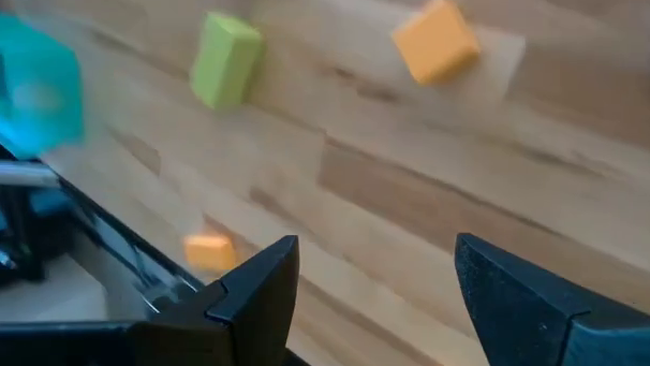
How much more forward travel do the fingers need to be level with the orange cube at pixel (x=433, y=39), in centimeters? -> 9.0 cm
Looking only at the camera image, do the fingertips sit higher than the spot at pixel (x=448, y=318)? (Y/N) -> Y
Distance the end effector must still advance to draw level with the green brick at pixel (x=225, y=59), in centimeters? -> 16.5 cm
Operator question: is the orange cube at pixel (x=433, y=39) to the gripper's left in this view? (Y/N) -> N
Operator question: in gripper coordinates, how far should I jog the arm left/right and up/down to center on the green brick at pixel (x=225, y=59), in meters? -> left: 0.097 m / up: 0.055 m
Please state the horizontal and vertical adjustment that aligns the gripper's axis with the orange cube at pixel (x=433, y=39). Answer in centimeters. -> right: 3.2 cm / up: 6.5 cm
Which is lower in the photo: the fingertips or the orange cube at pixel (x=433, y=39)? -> the fingertips
